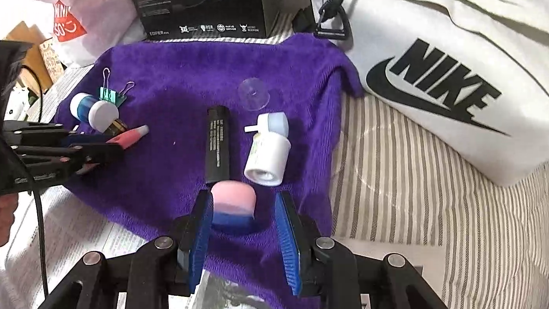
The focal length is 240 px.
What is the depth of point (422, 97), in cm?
15.9
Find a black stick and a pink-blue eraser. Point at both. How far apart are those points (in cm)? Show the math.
Black stick: pixel (217, 143), depth ≈ 20.0 cm
Pink-blue eraser: pixel (233, 208), depth ≈ 15.8 cm
Gap in the image plane ≈ 4.5 cm
Depth gap = 20.0 - 15.8 = 4.2 cm
Straight-line distance = √(gap in the image plane² + depth gap²) = √(4.5² + 4.2²) = 6.2 cm
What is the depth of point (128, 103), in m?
0.28
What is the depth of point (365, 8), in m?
0.15
